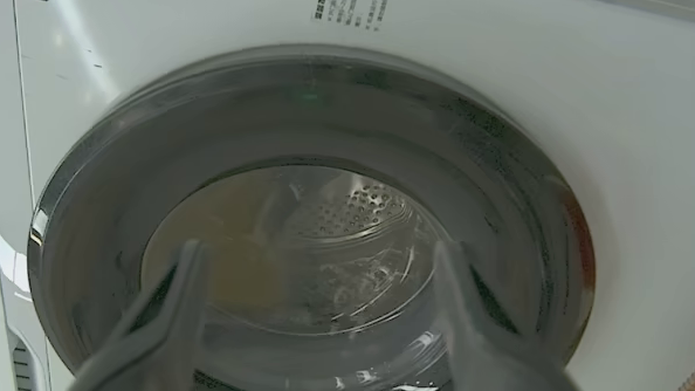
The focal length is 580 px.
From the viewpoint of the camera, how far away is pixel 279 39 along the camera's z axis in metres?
0.412

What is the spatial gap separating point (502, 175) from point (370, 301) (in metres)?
0.239

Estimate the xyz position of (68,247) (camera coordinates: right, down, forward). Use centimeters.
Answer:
(-23.1, 4.3, 46.0)

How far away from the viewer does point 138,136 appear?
402 millimetres

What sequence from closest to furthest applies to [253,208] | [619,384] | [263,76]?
[263,76] < [253,208] < [619,384]

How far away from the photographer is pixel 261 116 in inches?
15.91

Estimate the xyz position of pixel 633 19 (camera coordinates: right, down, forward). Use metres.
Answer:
(0.197, -0.122, 0.416)

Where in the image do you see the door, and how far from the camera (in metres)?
[317, 115], 0.404 metres

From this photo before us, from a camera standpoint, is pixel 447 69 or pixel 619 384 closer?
pixel 447 69

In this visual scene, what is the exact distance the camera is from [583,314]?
1.671ft

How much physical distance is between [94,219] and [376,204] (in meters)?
0.244

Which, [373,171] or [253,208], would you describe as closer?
[373,171]

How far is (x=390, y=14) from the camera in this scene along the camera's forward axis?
40.6 centimetres

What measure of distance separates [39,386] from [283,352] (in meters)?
0.274

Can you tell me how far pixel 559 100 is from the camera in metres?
0.446

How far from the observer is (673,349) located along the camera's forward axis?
0.596m

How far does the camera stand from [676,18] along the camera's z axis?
0.422 metres

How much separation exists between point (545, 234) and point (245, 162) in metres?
0.243
